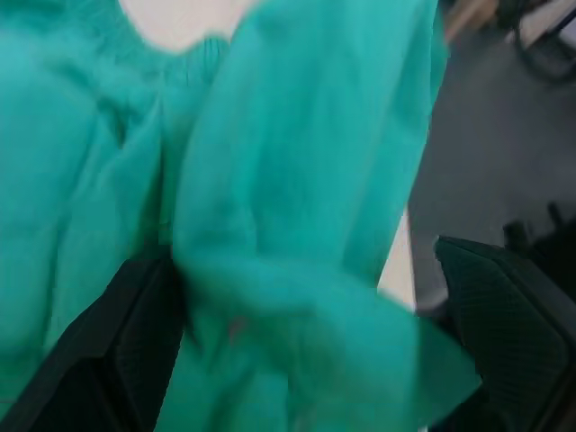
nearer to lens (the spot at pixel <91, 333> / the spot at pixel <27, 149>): spot at pixel <91, 333>
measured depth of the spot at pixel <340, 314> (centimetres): 7.7
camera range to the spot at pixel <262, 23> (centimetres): 9.3
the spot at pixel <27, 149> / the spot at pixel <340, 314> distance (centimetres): 8.6
